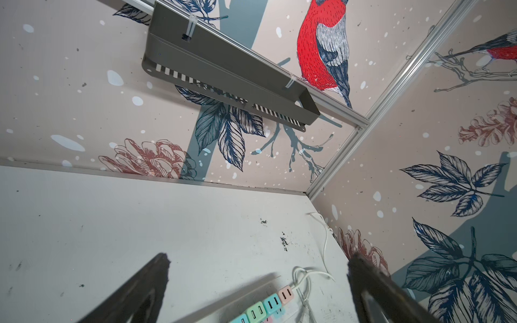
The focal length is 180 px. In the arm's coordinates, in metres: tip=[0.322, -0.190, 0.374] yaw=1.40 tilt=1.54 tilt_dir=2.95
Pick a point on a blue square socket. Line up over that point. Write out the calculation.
Blue square socket: at (271, 303)
Where the gripper would land: below the image
Error right in the image: about 0.179 m
Error up in the image: about 0.131 m
Image right, in the arm's axes = (cos(yaw), sin(yaw)) = (cos(1.40), sin(1.40)) = (0.170, 0.985)
Image up, in the arm's axes = (-sin(yaw), cos(yaw)) = (-0.985, 0.170)
Move = error right * image right + error up * image up = 0.179 * (0.170, 0.985) + 0.131 * (-0.985, 0.170) = (-0.099, 0.199) m
Goal = tip + move = (0.322, -0.190) + (-0.099, 0.199) = (0.223, 0.009) m
Distance to move = sqrt((-0.099)^2 + 0.199^2) = 0.222 m
Lined up already (within 0.02 m)? 0.222 >= 0.02, so no
